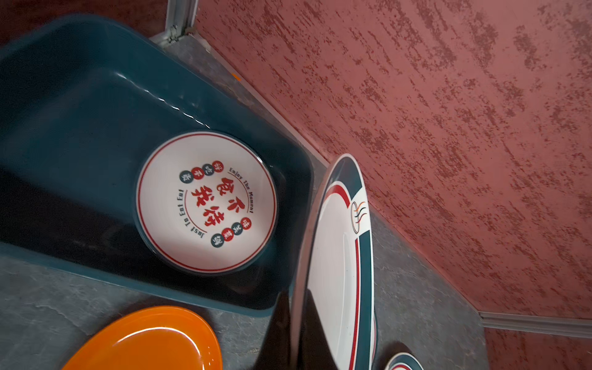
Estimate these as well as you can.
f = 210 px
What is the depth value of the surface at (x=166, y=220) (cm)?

Close to 26.1 cm.

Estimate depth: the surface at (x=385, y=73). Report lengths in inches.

13.8 in from the camera.

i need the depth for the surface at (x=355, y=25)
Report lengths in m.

Estimated at 0.325 m.

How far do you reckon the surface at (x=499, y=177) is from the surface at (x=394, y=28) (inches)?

Around 12.6 in.

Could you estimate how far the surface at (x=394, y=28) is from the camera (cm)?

30.8 cm from the camera.

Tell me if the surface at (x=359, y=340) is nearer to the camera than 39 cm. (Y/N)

Y

